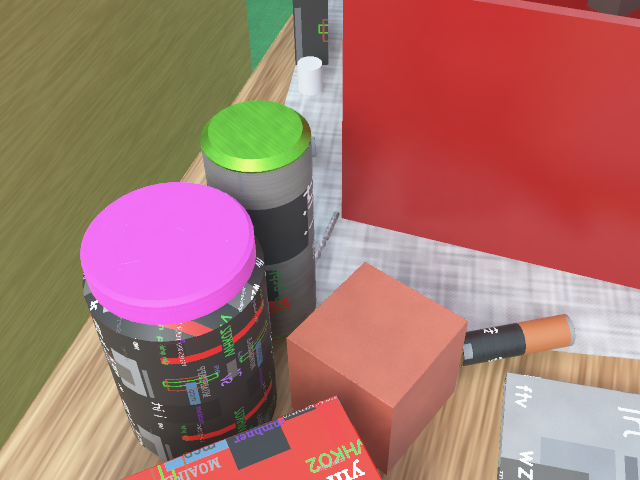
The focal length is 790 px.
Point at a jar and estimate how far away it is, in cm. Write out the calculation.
Location: (182, 314)
Edge pixels: (101, 343), (266, 284)
Size in the image = sqrt((266 - 101)^2 + (343 - 284)^2) = 175 px
Real size ≈ 7.6 cm
Depth = focal length * real size / size in the image = 790 * 7.6 / 175 = 34.3 cm
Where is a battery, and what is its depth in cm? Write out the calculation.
Location: (517, 339)
Edge pixels: (512, 323), (519, 355)
Size in the image = sqrt((519 - 512)^2 + (355 - 323)^2) = 33 px
Real size ≈ 1.8 cm
Depth = focal length * real size / size in the image = 790 * 1.8 / 33 = 43.1 cm
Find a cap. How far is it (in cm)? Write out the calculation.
Location: (309, 75)
Edge pixels: (309, 56), (310, 95)
Size in the image = sqrt((310 - 309)^2 + (95 - 56)^2) = 39 px
Real size ≈ 3.0 cm
Depth = focal length * real size / size in the image = 790 * 3.0 / 39 = 60.8 cm
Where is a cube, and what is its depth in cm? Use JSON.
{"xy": [378, 360], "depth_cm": 36.9}
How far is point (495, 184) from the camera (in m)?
0.459
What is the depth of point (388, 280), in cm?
40.3
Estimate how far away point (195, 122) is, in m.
1.394
